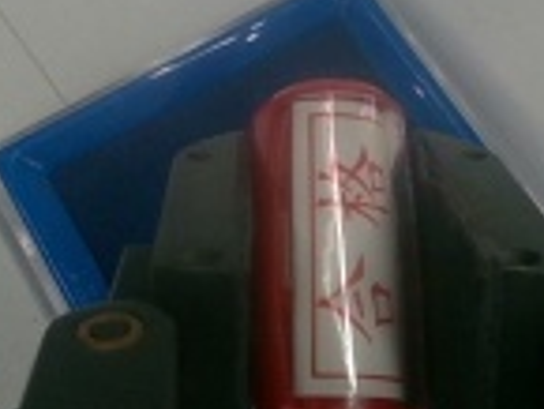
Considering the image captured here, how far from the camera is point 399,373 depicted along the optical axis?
8.3cm

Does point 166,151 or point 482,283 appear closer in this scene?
point 482,283

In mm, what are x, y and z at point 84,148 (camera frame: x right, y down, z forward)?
(-36, -11, 154)

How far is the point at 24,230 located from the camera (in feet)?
0.494

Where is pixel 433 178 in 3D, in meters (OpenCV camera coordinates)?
(0.017, -0.003, 0.089)

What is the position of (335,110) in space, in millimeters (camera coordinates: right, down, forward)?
(7, -11, 92)

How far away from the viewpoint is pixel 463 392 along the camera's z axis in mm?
77

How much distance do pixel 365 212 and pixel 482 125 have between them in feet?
0.318

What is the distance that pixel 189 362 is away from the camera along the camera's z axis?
75mm

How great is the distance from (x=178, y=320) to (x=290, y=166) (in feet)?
0.080

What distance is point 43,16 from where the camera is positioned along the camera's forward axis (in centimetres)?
18.0

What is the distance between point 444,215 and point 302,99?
2.2 cm

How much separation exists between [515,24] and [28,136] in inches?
4.32

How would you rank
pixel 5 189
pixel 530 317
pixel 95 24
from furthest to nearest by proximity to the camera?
pixel 95 24, pixel 5 189, pixel 530 317

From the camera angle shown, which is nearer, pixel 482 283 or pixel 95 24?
pixel 482 283

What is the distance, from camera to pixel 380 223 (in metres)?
0.088

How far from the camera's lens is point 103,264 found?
0.148 metres

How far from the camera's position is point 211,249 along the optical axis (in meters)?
0.077

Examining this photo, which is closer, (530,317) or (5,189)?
(530,317)

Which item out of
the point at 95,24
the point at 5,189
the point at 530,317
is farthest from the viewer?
the point at 95,24

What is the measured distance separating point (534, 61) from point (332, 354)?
0.122 meters

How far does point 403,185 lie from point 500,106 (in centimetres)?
9.4

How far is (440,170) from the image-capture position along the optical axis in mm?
89
